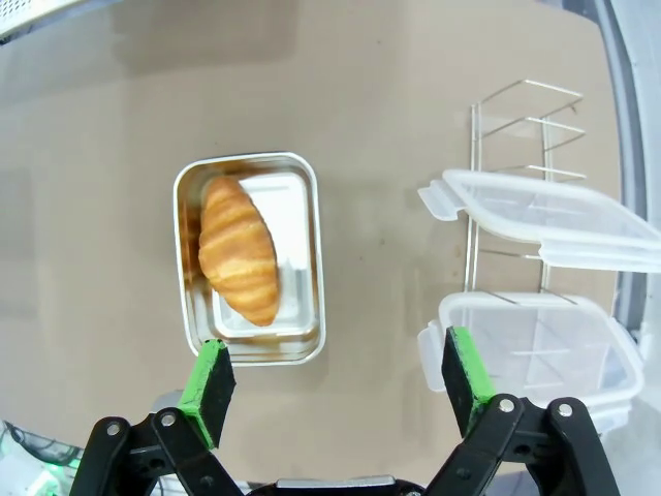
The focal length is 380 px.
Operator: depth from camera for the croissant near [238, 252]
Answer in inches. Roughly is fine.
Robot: 13 in
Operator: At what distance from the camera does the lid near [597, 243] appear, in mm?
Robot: 200 mm
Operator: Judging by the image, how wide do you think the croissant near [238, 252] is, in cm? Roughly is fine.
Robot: 7 cm
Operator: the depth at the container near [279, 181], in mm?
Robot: 362 mm
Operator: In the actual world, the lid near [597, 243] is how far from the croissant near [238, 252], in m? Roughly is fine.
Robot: 0.28 m
